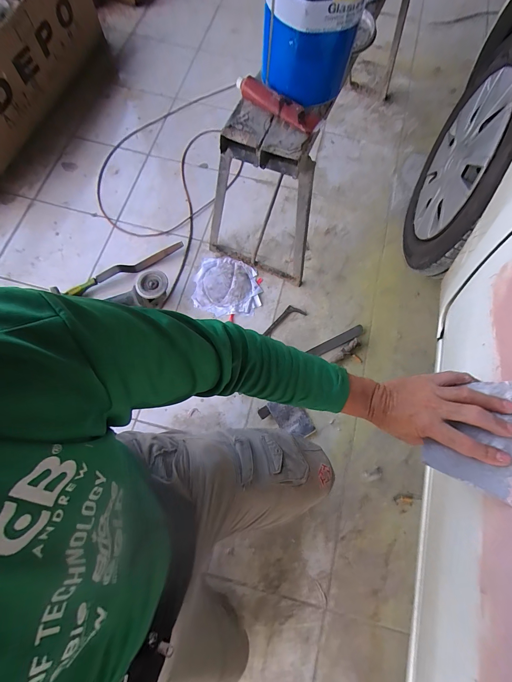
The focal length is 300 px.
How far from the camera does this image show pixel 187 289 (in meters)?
0.991

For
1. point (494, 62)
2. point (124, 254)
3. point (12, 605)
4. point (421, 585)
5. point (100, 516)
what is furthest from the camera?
point (124, 254)

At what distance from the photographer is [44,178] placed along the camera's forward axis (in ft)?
3.818

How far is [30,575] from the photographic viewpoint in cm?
18.7

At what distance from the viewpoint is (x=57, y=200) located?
1.112 metres

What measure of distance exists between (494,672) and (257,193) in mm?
1253

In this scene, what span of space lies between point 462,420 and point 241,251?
2.755 feet

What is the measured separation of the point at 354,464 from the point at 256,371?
59.2cm

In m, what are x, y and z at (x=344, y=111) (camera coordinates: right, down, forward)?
(0.372, -0.972, 1.267)

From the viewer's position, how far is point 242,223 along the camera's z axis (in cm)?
108.6

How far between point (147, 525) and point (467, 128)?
111.8 centimetres

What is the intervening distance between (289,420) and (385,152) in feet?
3.691

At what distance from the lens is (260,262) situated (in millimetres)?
1019

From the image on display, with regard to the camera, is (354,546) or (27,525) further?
(354,546)

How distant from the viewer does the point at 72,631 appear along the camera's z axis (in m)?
0.221

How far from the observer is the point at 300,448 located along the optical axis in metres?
0.609

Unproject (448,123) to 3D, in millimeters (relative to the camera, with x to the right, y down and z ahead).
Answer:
(591, -668, 919)

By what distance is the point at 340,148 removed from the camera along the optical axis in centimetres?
121.2

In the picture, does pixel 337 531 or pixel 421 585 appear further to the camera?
pixel 337 531

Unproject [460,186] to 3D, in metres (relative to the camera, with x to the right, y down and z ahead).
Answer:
(0.495, -0.374, 0.726)

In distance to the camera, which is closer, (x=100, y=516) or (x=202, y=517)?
(x=100, y=516)

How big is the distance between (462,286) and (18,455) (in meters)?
0.709

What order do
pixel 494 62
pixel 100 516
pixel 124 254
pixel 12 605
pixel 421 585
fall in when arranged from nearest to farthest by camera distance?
pixel 12 605 < pixel 100 516 < pixel 421 585 < pixel 494 62 < pixel 124 254
